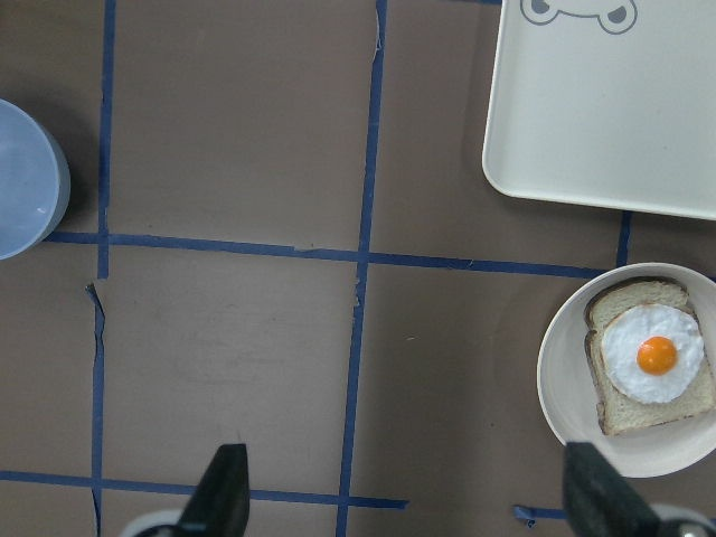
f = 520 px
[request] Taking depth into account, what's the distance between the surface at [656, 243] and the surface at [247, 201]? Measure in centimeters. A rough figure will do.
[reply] About 38 centimeters, straight-line.
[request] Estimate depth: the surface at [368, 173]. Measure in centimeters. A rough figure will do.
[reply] Around 47 centimeters.
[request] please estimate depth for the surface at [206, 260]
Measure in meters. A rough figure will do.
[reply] Its depth is about 0.48 meters.
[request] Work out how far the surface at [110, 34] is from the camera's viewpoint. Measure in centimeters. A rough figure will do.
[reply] Somewhere near 46 centimeters.
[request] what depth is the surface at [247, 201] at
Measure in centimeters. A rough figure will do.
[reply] It's roughly 47 centimeters from the lens.
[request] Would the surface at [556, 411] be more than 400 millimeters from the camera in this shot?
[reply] Yes.
